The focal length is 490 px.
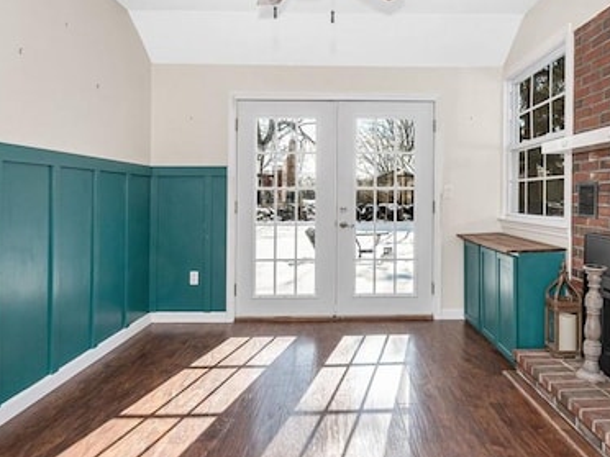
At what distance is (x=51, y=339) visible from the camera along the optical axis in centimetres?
318

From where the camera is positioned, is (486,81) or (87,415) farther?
(486,81)

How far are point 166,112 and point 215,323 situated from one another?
1982mm

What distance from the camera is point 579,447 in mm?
2182

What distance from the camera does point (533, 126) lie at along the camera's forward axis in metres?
3.85

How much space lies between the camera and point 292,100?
452 cm

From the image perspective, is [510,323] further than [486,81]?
No

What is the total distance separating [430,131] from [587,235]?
197 cm

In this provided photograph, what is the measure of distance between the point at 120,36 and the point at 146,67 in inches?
19.8

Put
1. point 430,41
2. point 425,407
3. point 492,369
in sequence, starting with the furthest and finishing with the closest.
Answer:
1. point 430,41
2. point 492,369
3. point 425,407

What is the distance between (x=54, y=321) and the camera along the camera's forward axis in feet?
10.5

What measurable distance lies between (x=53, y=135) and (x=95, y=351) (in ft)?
5.03

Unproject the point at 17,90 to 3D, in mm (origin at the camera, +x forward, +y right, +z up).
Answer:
(2825, -1536, 755)

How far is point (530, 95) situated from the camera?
390cm

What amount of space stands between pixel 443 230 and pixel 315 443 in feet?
8.49

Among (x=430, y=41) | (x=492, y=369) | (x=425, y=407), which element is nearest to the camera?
(x=425, y=407)

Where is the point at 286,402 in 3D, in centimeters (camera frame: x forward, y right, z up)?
(288, -9, -98)

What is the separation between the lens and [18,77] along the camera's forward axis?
9.30 feet

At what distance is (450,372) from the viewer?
3.20 m

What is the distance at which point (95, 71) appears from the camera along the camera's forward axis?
364cm

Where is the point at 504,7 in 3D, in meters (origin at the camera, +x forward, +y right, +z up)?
(3.71, 1.62, 1.80)

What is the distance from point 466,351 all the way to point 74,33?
3518 mm

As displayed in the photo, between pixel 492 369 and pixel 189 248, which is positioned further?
pixel 189 248
